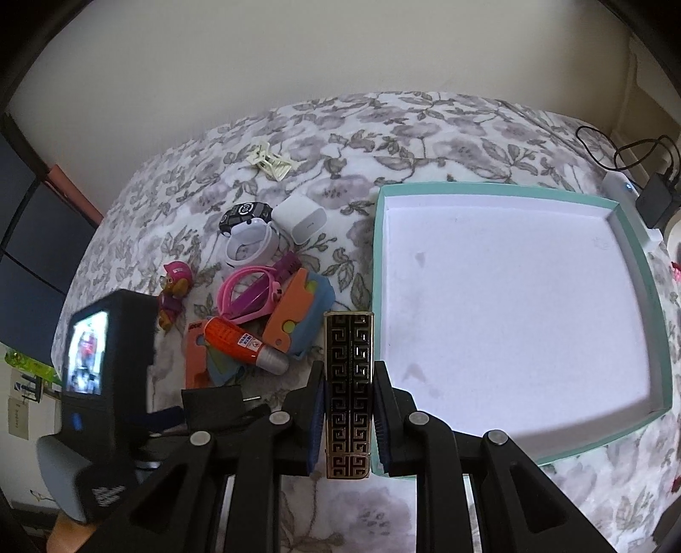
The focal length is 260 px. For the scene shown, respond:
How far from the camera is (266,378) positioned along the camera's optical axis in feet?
0.68

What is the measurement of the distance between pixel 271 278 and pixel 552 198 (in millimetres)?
291

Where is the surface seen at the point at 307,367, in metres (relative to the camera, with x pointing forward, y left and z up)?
(0.205, 0.030, -0.055)

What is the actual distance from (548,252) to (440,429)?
0.22m

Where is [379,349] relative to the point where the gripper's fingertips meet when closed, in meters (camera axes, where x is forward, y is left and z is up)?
(0.061, -0.024, 0.000)

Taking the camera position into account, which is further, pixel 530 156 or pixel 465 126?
pixel 465 126

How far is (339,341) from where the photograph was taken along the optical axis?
0.352ft

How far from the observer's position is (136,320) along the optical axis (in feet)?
0.32

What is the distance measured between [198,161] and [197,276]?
0.32 metres

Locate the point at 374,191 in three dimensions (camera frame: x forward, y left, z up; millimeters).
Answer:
(265, -31, 117)

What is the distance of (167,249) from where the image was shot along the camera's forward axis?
0.32 meters

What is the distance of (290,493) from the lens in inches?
6.36

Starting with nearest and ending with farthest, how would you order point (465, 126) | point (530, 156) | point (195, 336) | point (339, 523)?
point (339, 523) < point (195, 336) < point (530, 156) < point (465, 126)

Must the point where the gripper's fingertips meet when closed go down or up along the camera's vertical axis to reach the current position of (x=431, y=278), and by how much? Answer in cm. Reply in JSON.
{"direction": "up", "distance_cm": 5.4}

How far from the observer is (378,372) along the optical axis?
0.11 m

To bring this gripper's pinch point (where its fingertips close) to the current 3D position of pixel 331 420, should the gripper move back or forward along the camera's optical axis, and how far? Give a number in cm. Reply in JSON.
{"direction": "back", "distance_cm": 2.6}

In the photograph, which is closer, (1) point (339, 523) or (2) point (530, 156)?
(1) point (339, 523)

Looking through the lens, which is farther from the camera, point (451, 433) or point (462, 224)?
point (462, 224)

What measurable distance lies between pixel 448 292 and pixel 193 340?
9.21 inches

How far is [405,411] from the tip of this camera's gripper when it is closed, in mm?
50

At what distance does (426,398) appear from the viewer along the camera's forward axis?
0.17 metres

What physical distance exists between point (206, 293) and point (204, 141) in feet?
1.53

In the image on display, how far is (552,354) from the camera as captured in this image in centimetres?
15.7

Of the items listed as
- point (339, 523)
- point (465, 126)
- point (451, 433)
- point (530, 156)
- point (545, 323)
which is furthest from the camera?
point (465, 126)

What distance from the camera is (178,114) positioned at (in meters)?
0.47

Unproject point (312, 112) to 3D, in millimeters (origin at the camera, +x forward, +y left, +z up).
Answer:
(389, 61, 344)

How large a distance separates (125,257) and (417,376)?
0.52m
